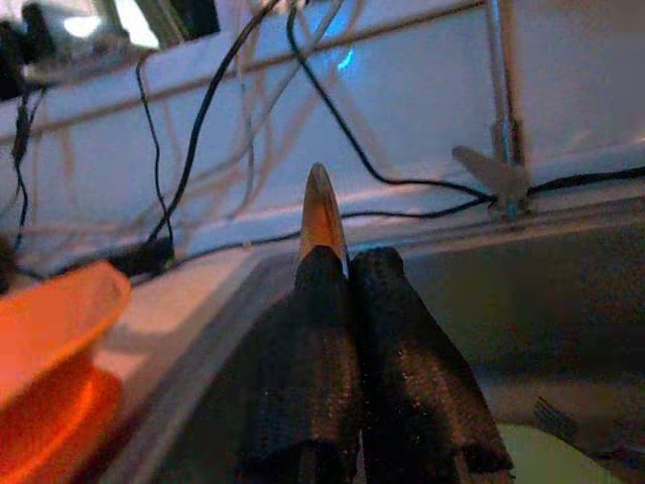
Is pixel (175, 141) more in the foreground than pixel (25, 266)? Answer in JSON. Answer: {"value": true}
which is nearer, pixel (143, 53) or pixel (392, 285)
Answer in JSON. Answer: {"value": "pixel (392, 285)"}
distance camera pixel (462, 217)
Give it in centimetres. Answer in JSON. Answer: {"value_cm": 42.8}
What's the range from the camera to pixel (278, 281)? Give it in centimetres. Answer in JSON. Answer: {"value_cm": 39.0}
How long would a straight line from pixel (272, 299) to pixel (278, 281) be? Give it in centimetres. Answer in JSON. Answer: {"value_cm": 3.0}
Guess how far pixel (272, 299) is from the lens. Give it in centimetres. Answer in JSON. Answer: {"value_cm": 36.3}
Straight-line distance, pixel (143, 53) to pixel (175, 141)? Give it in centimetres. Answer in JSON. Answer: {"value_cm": 10.1}
